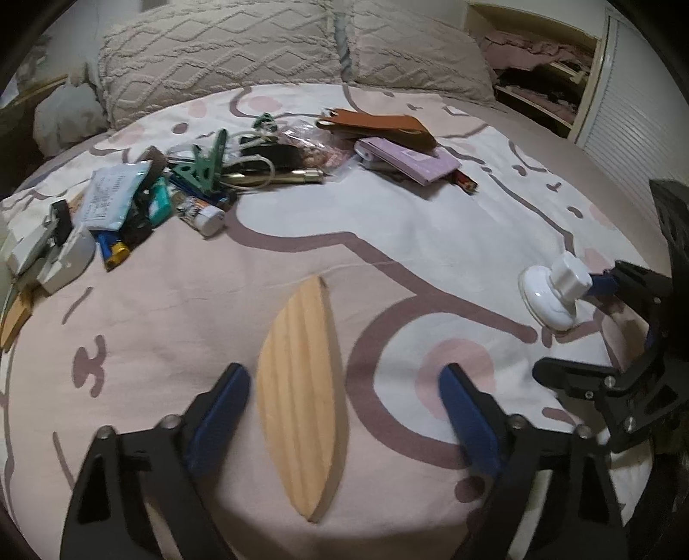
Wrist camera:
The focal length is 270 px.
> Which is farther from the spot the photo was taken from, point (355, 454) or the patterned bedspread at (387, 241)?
The patterned bedspread at (387, 241)
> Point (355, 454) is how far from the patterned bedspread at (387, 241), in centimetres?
About 11.2 cm
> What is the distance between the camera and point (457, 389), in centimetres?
About 8.9 cm
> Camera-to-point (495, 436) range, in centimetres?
About 6.2 cm
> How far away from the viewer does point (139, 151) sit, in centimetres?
About 23.9 cm
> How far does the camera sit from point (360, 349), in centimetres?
About 10.9 cm
